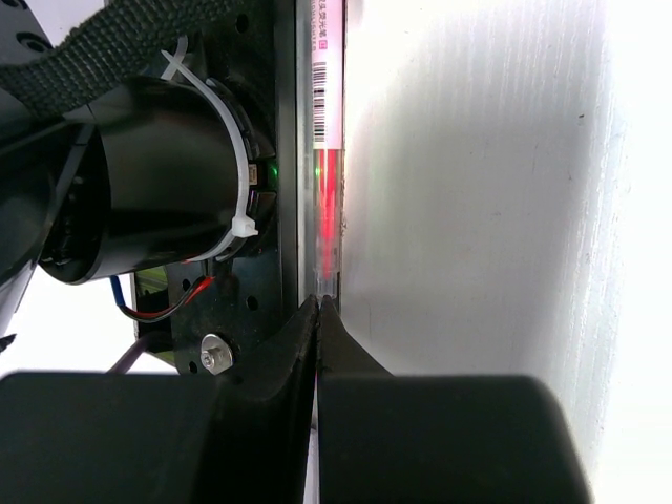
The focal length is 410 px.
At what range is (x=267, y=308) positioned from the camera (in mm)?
157

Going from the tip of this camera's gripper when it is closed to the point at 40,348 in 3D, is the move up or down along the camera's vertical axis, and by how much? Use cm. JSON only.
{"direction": "down", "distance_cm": 5.3}

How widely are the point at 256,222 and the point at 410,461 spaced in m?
0.123

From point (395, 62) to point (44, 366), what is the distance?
0.349 metres

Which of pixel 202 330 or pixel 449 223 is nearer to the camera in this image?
pixel 449 223

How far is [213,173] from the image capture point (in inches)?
4.96

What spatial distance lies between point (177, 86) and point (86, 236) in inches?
2.15

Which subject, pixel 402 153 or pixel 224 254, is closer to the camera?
pixel 402 153

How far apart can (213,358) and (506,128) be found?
0.141 metres

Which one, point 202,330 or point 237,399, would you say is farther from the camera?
point 202,330

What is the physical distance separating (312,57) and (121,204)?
0.075 m

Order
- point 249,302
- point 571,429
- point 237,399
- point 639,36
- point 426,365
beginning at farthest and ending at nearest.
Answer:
point 249,302 → point 426,365 → point 571,429 → point 639,36 → point 237,399

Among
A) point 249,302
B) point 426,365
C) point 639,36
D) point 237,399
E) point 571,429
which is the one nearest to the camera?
point 237,399

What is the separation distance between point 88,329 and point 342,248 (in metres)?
0.205

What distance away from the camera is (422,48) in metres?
0.116

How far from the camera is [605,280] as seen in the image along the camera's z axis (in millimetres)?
102

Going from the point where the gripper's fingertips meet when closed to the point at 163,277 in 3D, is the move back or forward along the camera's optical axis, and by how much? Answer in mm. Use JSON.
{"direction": "forward", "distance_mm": 60}

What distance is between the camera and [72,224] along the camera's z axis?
0.346 feet

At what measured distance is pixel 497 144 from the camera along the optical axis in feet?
0.361

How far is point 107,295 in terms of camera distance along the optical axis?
240 millimetres

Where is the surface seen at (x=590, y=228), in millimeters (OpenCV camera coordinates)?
(63, -7, 102)

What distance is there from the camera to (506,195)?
0.111 metres

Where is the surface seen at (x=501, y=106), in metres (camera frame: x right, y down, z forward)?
(0.044, -0.040, 0.108)

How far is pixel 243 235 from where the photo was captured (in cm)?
13.9

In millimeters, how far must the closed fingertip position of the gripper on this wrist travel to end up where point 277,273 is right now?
19

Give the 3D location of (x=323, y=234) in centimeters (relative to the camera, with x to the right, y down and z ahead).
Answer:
(-0.4, -0.8, 14.4)

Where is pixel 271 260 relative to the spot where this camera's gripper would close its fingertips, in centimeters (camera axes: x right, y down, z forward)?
(-1.8, -1.6, 0.2)
